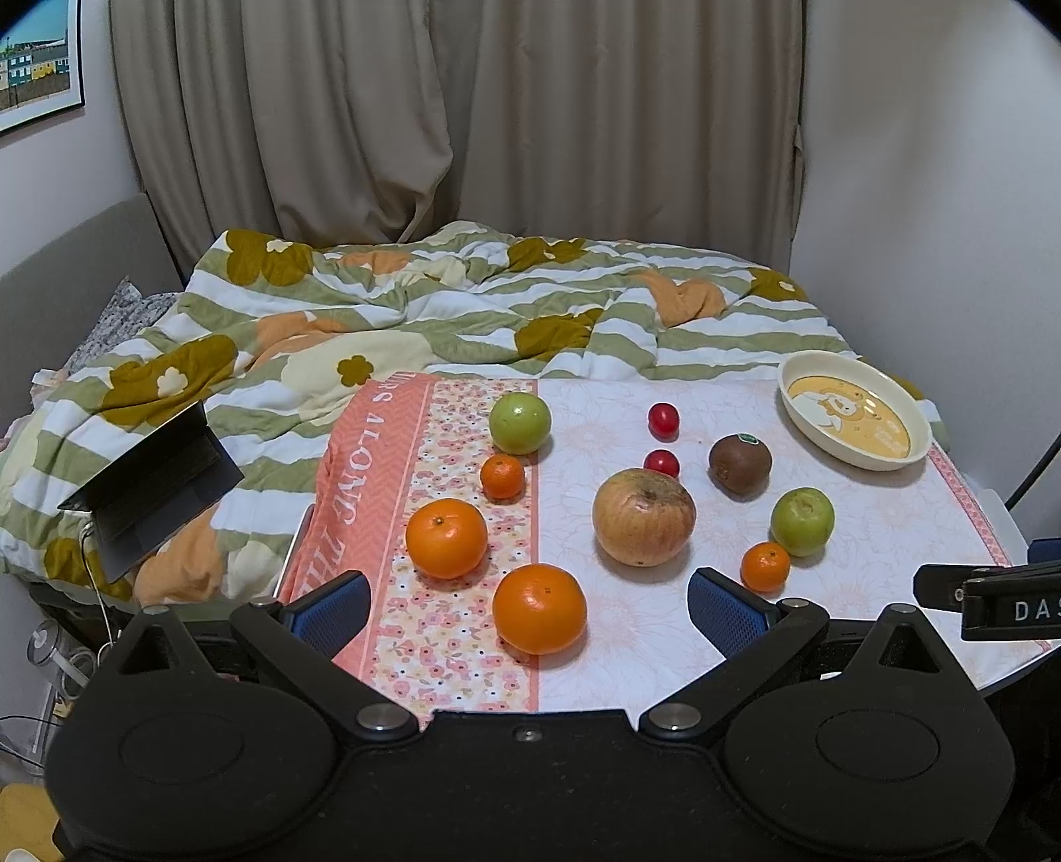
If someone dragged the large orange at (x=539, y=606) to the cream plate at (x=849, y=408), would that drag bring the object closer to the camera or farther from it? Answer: Farther.
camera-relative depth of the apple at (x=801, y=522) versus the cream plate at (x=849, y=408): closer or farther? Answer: Closer.
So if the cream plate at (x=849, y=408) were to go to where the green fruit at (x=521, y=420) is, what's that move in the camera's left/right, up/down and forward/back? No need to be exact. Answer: Left: 15 inches, down: 1 inch, back: 3 inches.
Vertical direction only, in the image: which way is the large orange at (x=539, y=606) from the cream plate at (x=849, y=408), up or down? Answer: Down.
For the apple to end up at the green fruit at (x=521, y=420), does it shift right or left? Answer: Left.
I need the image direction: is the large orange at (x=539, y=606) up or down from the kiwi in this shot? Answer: Down.
